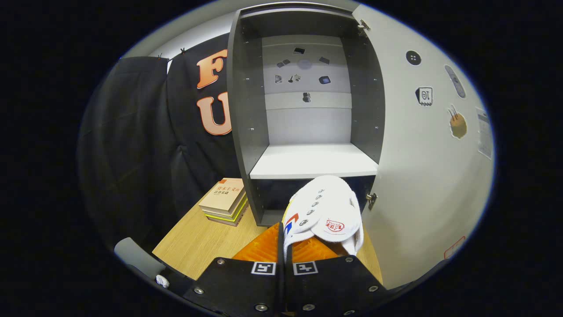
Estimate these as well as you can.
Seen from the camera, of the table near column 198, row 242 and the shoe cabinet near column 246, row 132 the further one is the table.
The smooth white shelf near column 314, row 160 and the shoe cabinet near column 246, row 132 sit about 8.0 inches from each other.
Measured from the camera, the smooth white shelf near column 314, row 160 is 15.6 inches away.
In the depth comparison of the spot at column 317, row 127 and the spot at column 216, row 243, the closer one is the spot at column 216, row 243.
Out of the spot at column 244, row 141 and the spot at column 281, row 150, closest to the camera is the spot at column 244, row 141.
